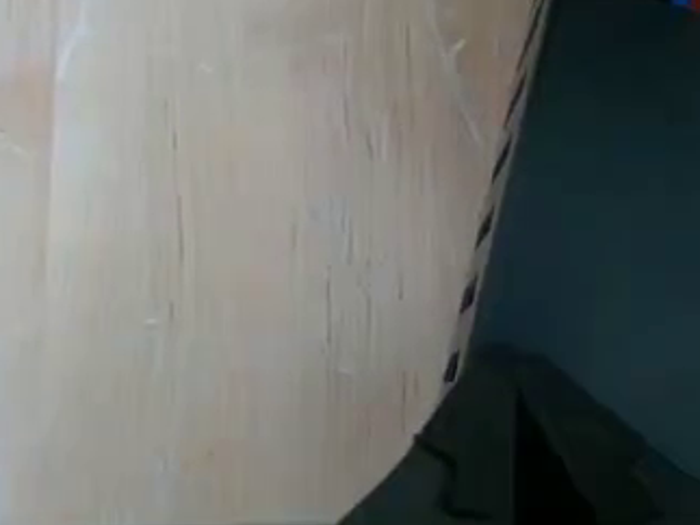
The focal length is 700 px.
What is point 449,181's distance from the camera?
6.37 inches

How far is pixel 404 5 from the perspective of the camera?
6.71 inches

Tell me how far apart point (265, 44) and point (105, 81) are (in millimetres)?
37

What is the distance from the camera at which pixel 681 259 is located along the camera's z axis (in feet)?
0.340

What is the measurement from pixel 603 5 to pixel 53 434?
13.7 cm

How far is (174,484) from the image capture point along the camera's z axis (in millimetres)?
152

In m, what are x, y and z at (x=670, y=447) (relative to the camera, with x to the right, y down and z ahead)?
(0.047, 0.027, 0.098)

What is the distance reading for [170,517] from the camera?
5.95 inches

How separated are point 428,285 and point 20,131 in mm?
97

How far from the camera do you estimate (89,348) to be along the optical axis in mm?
158

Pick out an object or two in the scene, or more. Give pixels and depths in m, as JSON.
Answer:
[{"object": "bar", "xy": [653, 209], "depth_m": 0.106}]

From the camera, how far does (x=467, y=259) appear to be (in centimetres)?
15.8

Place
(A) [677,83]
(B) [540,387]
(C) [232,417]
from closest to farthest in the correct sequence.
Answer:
1. (B) [540,387]
2. (A) [677,83]
3. (C) [232,417]

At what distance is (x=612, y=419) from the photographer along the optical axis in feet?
0.251

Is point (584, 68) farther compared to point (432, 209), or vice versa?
point (432, 209)

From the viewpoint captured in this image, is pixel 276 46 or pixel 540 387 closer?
pixel 540 387

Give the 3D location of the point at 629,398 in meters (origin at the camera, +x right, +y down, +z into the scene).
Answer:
(0.041, 0.020, 0.099)

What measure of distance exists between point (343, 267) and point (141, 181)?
0.049m
